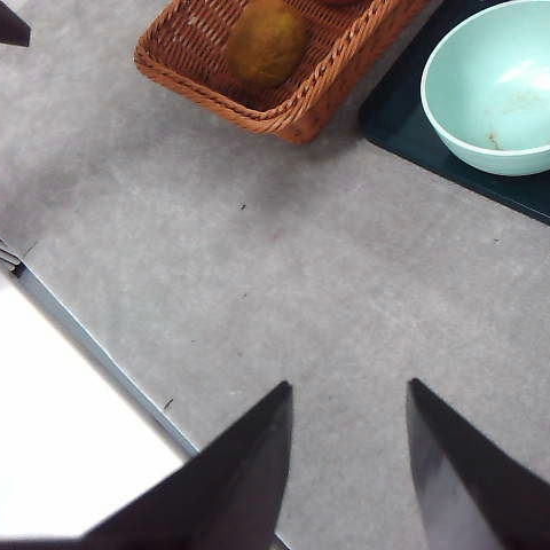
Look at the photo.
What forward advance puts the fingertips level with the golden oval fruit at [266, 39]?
Still 33.2 centimeters.
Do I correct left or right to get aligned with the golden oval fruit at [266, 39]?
That's left.
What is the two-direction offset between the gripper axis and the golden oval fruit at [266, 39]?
Move the gripper 6.2 centimeters to the left and 9.5 centimeters up.
